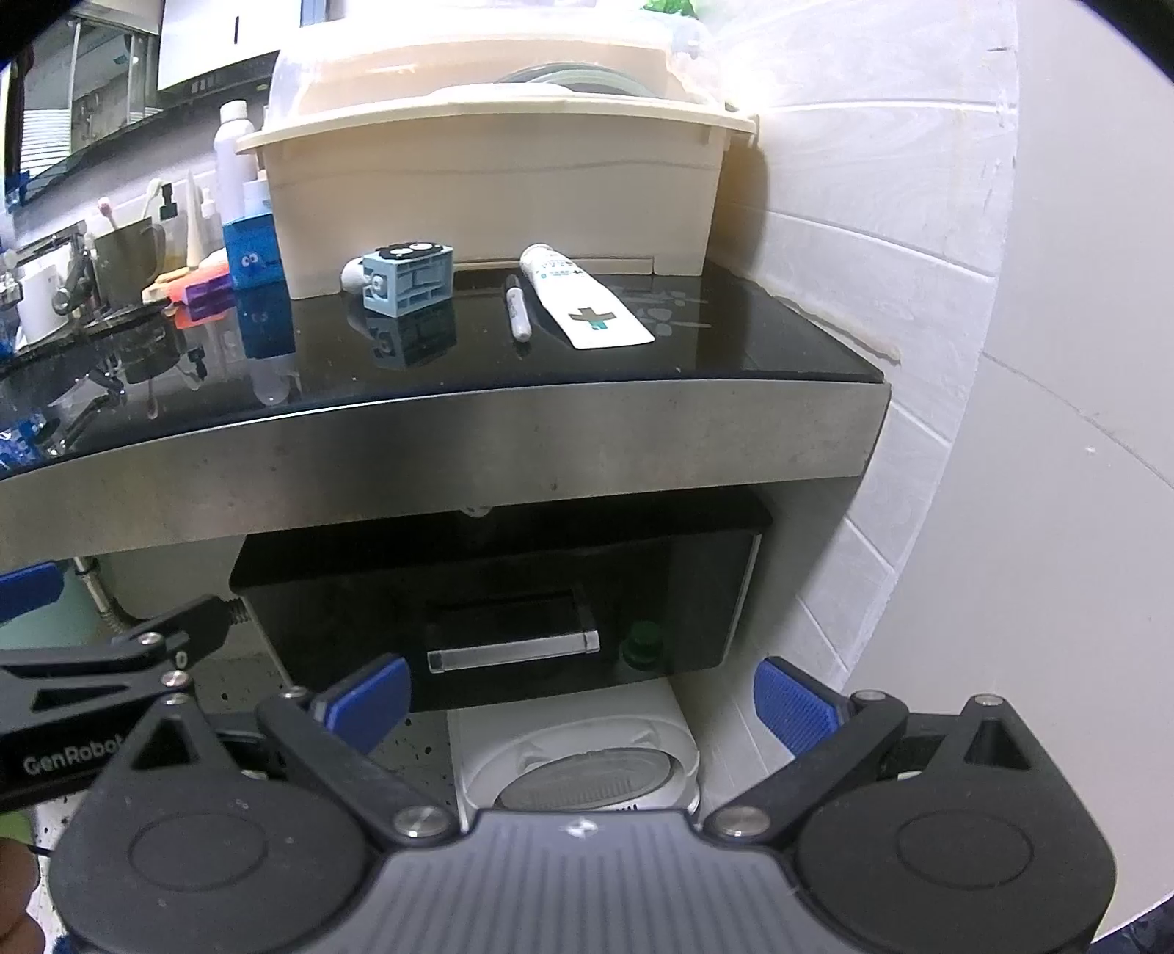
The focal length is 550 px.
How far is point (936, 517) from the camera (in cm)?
27.9
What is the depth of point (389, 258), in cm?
30.9
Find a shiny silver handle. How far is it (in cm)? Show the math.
Position in the image: (569, 643)
Endpoints: (428, 663), (599, 640)
Size in the image = sqrt((599 - 428)**2 + (663 - 640)**2) = 173 px
Real size ~ 14.3 cm
Depth = focal length * real size / size in the image = 550 * 14.3 / 173 = 45.5 cm
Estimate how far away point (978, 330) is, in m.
0.222
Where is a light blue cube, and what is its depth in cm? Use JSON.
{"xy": [409, 276], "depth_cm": 31.9}
